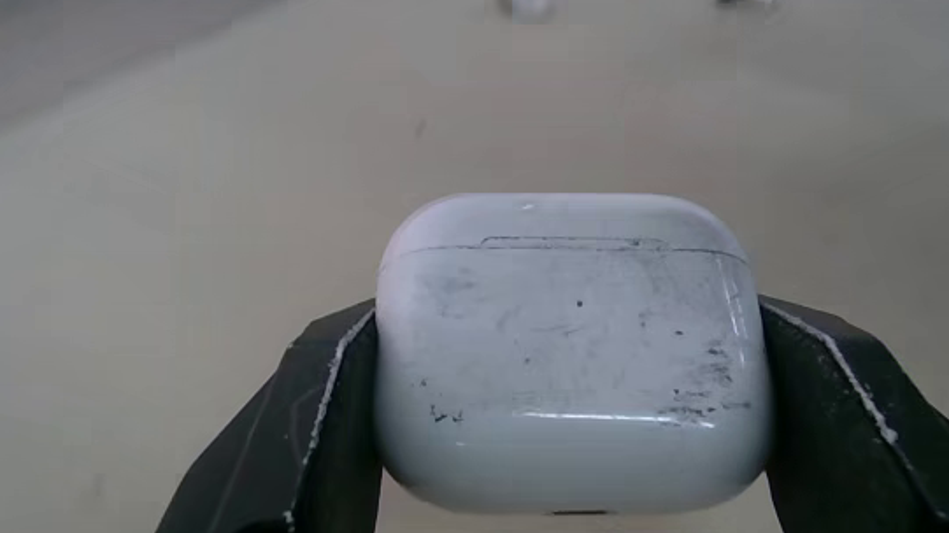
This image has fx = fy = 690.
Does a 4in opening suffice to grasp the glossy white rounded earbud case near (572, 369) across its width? yes
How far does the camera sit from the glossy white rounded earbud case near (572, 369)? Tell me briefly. The distance from the camera to the glossy white rounded earbud case near (572, 369) is 3.2in.
